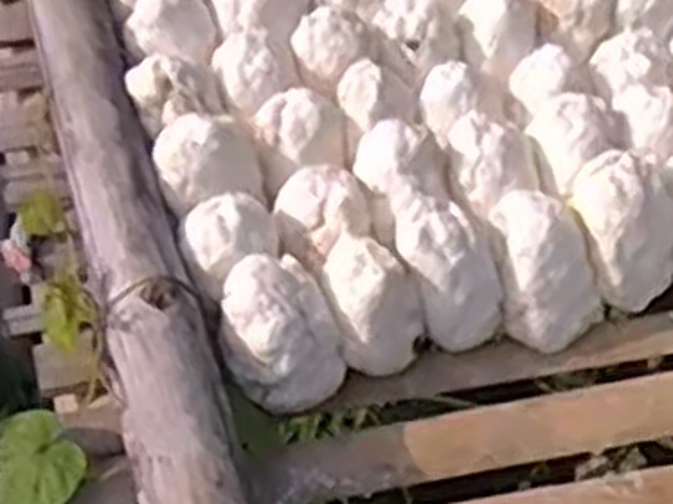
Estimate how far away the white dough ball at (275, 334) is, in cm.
79.6
